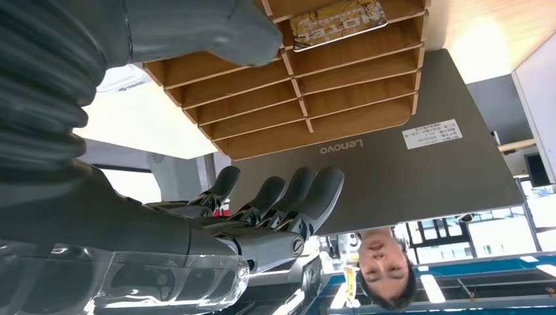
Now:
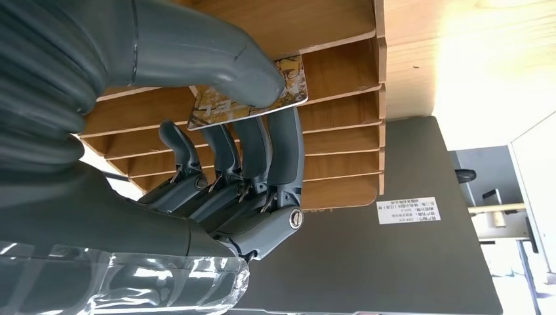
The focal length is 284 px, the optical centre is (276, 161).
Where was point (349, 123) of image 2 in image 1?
[395, 47]
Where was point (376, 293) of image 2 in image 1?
[411, 204]
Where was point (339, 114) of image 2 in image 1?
[386, 41]
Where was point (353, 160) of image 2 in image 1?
[392, 85]
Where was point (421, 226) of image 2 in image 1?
[445, 145]
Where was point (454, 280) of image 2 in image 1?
[478, 184]
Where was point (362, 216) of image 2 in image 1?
[393, 143]
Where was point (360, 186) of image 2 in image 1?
[395, 109]
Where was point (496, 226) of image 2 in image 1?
hidden
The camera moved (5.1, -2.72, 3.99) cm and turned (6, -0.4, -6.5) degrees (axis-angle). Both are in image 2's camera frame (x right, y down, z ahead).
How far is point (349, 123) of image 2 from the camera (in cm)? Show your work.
Same point in image 1: (395, 47)
Lens distortion: small
Without the rotation = (395, 47) rotated by (-6, 0.4, 6.5) degrees = (404, 94)
Parallax in x = 404 - 349 = 55 px
Pixels from centre = 404 - 276 = 128 px
Depth = (focal length × move right - pixels from centre × move ahead) / parallax = (284 × 5.1 - 128 × 3.99) / 55 = (1448.4 - 510.72) / 55 = 937.68 / 55 = 17.0 cm
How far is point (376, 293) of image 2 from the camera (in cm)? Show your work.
Same point in image 1: (411, 204)
Lens distortion: small
Without the rotation = (411, 204) rotated by (-6, 0.4, 6.5) degrees = (409, 251)
Parallax in y = 251 - 293 = -42 px
Pixels from centre = 251 - 161 = 90 px
Depth = (focal length × move down - pixels from centre × move ahead) / parallax = (284 × (-2.72) - 90 × 3.99) / (-42) = (-772.48 - 359.1) / (-42) = -1131.58 / (-42) = 26.9 cm
